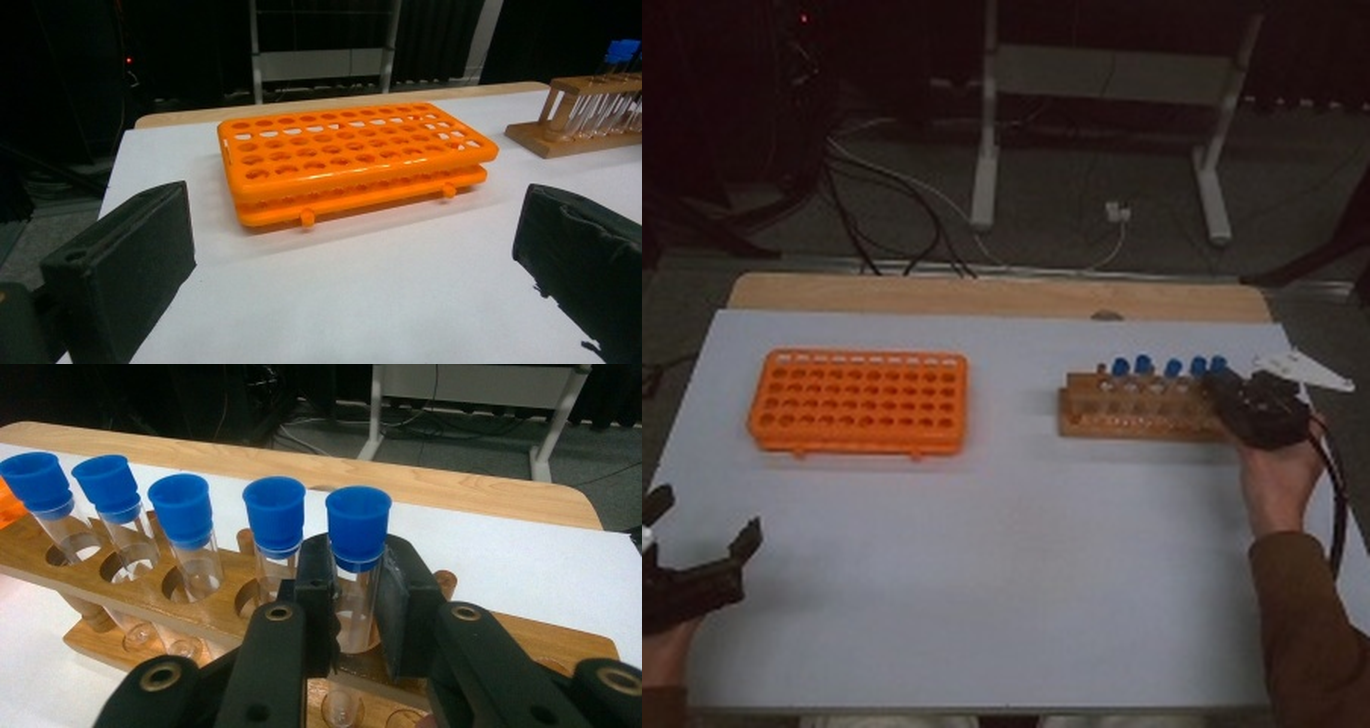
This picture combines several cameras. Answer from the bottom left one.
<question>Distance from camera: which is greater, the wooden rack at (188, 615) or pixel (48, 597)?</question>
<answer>pixel (48, 597)</answer>
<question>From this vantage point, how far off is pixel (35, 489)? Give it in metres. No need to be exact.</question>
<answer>0.11 m</answer>
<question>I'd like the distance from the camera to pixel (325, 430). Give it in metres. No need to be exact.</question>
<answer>1.85 m</answer>
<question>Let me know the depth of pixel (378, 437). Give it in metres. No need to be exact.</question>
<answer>1.64 m</answer>
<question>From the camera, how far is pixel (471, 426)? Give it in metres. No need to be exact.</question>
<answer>1.77 m</answer>
